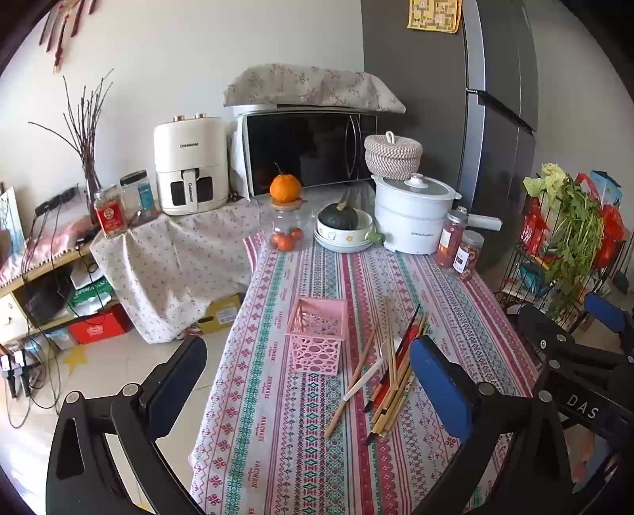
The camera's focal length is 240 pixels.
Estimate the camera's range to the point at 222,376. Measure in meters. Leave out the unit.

0.349

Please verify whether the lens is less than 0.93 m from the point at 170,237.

yes

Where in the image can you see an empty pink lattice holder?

317,335

